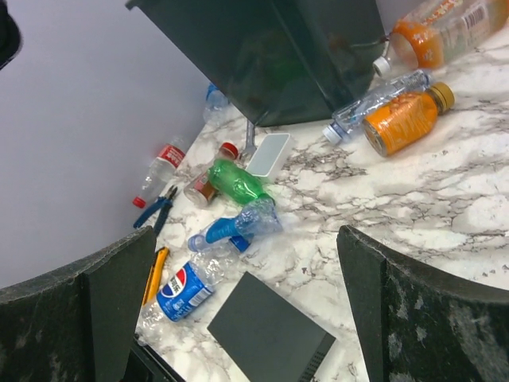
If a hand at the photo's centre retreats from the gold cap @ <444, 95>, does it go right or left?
left
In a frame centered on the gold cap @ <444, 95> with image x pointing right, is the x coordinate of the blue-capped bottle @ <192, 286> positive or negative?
negative
